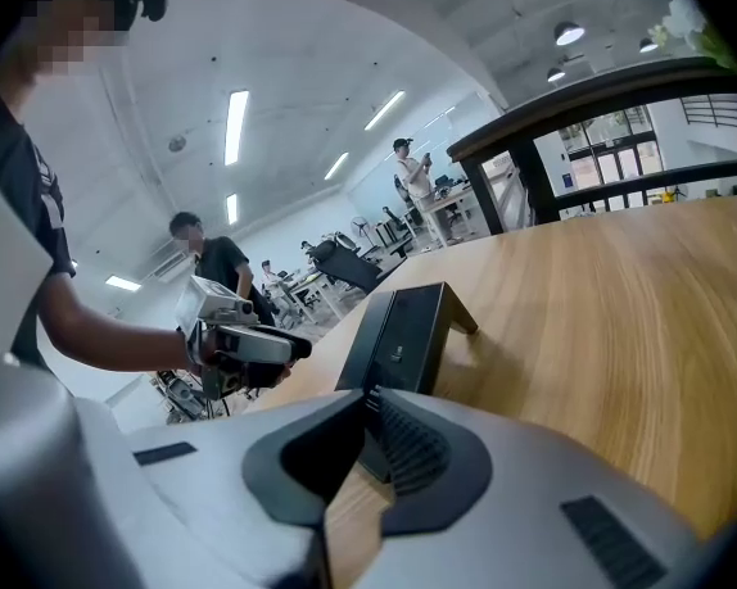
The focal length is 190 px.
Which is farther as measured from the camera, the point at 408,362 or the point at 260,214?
the point at 260,214

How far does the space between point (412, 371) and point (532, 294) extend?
0.682 ft

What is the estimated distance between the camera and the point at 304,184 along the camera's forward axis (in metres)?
5.037

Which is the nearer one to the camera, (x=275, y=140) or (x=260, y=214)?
(x=275, y=140)

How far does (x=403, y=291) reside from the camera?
0.227 meters

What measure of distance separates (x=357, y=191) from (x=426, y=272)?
5.970 m

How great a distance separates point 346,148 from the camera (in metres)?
4.560

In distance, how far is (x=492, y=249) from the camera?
38.9 centimetres

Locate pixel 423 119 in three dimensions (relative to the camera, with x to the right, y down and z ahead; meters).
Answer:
(1.266, -4.056, 3.500)

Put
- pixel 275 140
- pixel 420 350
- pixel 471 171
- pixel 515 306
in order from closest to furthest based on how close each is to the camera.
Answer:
pixel 420 350 → pixel 515 306 → pixel 471 171 → pixel 275 140

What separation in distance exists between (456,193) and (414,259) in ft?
5.251

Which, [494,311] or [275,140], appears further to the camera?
[275,140]

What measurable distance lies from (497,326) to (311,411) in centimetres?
23.9

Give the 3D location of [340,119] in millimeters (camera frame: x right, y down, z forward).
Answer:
(-622, -3923, 3453)

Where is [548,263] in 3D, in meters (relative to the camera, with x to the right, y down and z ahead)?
(0.289, -0.049, 0.242)

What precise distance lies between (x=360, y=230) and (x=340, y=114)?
10.310ft

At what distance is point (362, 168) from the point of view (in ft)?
16.772

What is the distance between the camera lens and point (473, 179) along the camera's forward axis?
0.439m

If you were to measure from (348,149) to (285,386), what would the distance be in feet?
19.708

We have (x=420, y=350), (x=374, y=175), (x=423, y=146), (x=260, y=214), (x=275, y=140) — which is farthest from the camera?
(x=374, y=175)

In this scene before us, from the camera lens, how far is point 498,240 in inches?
16.01

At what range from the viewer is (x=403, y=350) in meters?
0.182

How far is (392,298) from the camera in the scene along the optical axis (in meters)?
0.236
